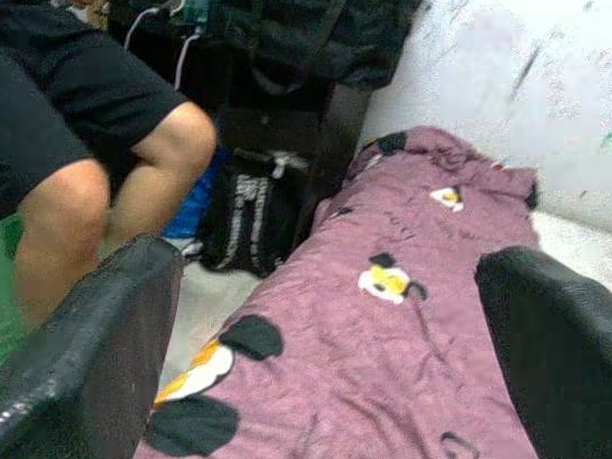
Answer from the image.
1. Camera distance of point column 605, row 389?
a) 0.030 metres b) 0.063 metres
b
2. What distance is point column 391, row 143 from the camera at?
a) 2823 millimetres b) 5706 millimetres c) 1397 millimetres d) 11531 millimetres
c
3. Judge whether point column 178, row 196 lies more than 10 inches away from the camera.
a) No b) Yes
b
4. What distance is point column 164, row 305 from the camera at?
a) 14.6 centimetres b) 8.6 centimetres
b
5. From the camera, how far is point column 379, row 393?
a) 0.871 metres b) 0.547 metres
b
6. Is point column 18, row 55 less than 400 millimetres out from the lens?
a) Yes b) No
b
